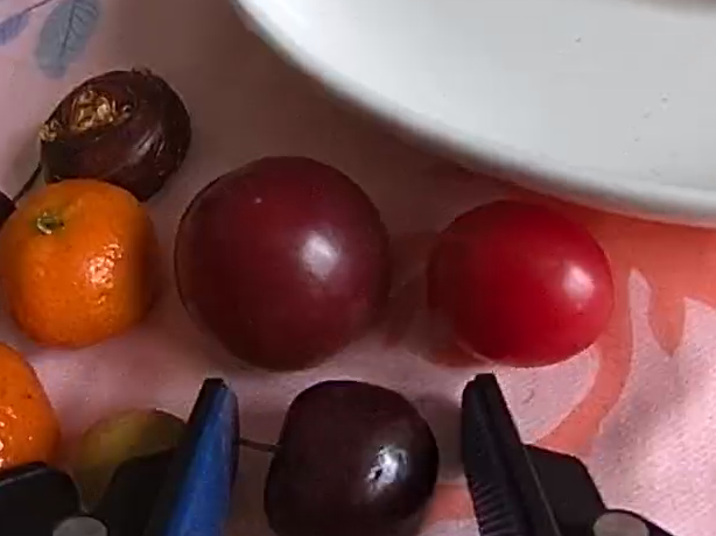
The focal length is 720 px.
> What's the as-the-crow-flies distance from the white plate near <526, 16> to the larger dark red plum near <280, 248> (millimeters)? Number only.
95
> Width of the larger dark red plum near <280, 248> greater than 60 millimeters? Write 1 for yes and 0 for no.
0
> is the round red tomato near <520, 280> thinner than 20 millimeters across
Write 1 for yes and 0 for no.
0
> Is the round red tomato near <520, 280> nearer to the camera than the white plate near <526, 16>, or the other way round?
round red tomato
